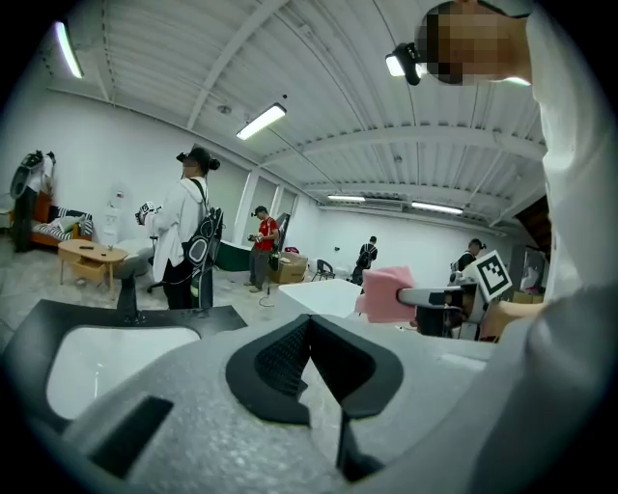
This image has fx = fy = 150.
Operator: Guess how far the cloth at column 385, row 293 is from the lens.
Robot: 0.8 feet
Operator: Report the point-to-point distance between the point at column 240, row 216 and the point at column 219, row 138.
Robot: 6.4 feet
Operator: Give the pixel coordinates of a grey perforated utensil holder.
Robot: not in view
Operator: the depth at the point at column 235, row 234?
Robot: 11.6 feet
